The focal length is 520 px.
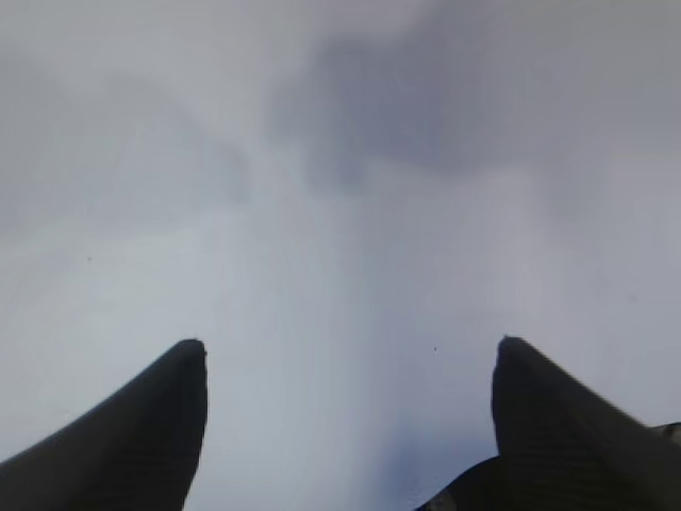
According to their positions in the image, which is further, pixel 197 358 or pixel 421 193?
pixel 421 193

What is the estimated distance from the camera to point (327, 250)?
24.7cm

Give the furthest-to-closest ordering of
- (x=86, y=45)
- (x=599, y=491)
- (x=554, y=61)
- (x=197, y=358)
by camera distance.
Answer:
1. (x=554, y=61)
2. (x=86, y=45)
3. (x=197, y=358)
4. (x=599, y=491)

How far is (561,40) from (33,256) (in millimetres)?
258

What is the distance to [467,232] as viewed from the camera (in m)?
0.254

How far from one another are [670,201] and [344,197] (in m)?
0.165

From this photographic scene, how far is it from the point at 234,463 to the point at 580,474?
0.208 m

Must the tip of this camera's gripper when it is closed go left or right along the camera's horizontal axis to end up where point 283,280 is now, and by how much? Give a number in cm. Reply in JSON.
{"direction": "left", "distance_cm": 2.9}

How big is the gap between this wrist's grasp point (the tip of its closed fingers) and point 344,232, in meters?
0.131

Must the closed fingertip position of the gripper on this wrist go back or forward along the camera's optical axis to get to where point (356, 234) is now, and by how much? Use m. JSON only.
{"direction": "forward", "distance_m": 0.127}

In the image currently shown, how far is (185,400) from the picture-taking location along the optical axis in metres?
0.105

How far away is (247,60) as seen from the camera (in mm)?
230

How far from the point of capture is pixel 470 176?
0.822 ft

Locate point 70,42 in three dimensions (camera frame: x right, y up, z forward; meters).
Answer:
(-0.112, 0.082, 0.220)

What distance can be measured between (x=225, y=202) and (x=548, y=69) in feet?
0.535

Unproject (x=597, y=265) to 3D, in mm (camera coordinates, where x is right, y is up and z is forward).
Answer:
(129, -14, 265)

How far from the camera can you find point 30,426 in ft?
0.791

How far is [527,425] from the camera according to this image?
10.1 centimetres

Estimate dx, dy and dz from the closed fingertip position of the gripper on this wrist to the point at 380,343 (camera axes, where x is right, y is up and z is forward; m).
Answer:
(0.017, -0.020, 0.136)

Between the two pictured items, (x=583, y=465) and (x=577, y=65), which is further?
(x=577, y=65)

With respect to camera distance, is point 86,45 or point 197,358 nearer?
point 197,358

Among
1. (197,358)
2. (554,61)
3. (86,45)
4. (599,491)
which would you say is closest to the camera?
(599,491)

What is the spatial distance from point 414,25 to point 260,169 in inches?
3.75

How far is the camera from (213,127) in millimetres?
233

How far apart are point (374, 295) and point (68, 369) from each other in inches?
5.67

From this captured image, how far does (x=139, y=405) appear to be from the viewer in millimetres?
88

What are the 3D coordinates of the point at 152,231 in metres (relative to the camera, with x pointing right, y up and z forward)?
(-0.085, 0.003, 0.236)
